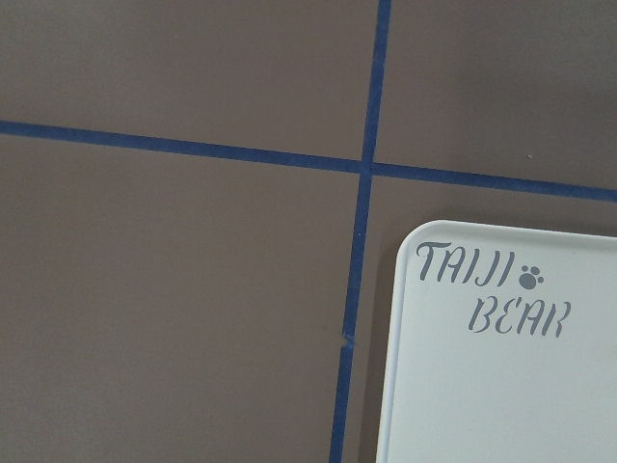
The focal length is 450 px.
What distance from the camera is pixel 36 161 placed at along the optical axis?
1.101 feet

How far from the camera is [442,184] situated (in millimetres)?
350

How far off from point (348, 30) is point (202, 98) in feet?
0.40

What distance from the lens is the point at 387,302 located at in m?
0.35

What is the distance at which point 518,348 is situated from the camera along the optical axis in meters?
0.35

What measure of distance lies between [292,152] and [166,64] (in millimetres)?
115

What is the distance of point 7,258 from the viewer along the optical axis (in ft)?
1.11

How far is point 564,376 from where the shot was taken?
1.174ft

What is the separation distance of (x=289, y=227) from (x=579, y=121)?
24.4 cm

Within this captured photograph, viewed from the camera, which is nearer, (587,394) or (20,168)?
(20,168)

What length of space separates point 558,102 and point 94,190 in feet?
1.20

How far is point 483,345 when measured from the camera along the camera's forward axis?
354 mm

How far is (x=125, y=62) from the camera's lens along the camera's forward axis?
336 millimetres

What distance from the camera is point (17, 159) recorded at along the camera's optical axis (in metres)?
0.34

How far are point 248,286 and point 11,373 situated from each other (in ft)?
0.63

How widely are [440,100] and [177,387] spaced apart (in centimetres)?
30.0

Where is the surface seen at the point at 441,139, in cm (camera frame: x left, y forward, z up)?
(-10.3, 34.9, 7.4)

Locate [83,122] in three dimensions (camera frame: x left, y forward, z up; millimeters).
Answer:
(169, 336, 84)

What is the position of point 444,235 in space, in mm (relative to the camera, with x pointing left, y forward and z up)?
(-106, 349, -1)

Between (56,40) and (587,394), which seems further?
(587,394)
